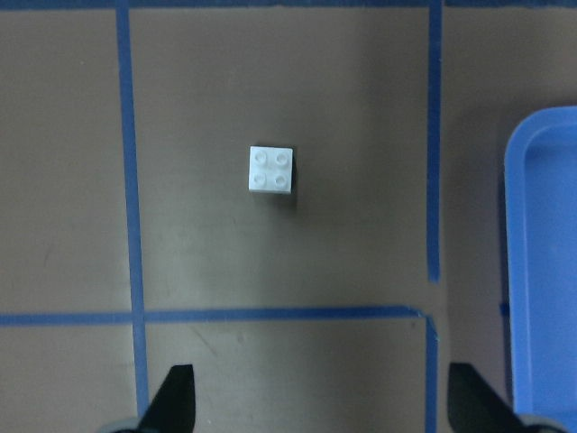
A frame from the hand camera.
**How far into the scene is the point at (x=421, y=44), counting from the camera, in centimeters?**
29.9

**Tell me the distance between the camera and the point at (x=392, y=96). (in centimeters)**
30.1

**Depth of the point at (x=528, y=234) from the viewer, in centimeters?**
31.0

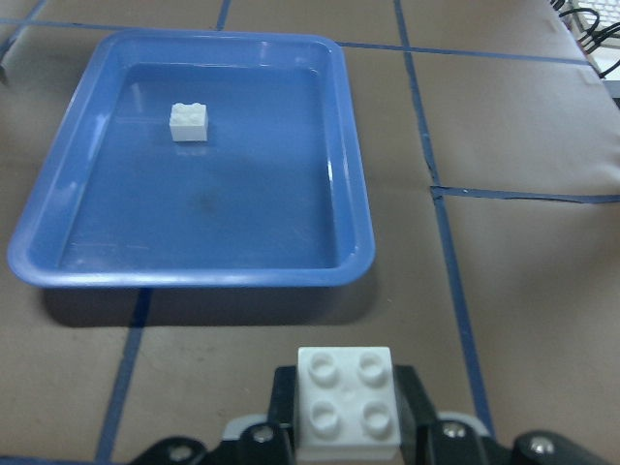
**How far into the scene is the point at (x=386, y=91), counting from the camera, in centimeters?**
51.3

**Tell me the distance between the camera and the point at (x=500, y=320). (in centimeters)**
33.9

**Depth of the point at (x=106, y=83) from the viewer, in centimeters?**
46.1

